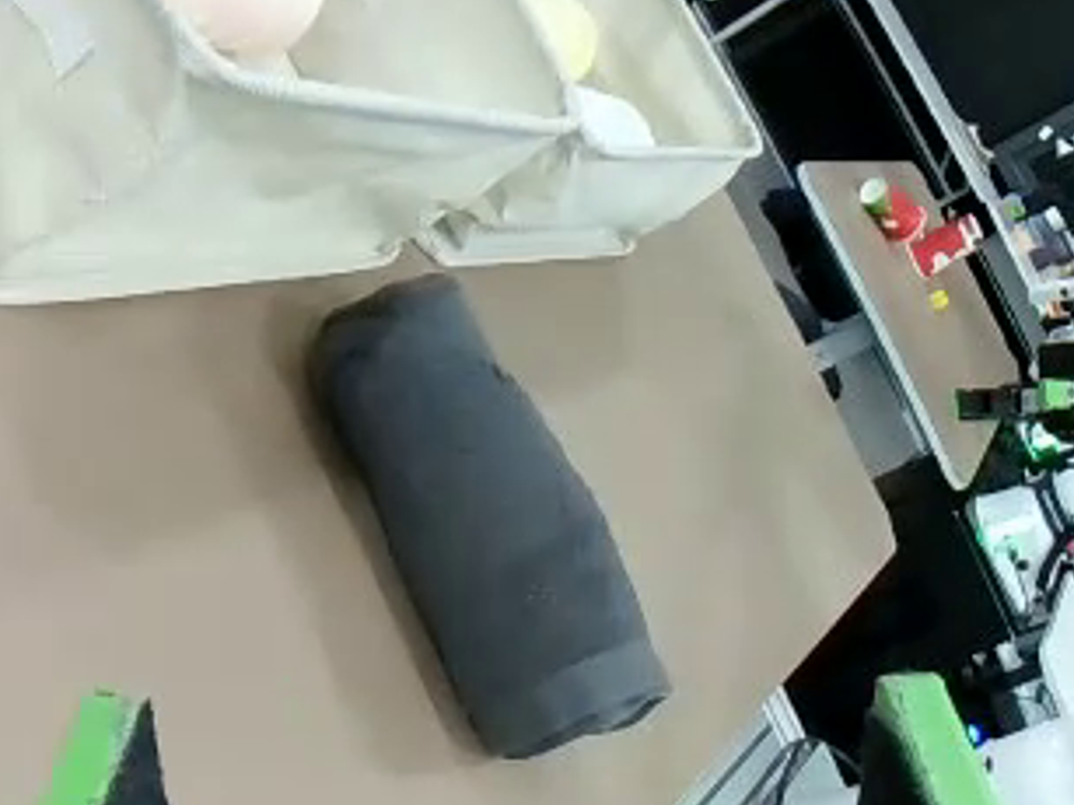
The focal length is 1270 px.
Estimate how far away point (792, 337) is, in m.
1.147
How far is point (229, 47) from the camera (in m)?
0.583
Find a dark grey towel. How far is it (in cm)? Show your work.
Pixel: (495, 530)
Endpoints: (381, 290), (590, 733)
Size in pixels = √((590 - 381)² + (733 - 290)²) = 490 px
Real size ≈ 20.0 cm
Distance from the camera = focal length × real size / size in pixels = 1270 × 20.0 / 490 = 51.8 cm
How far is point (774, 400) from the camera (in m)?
1.030
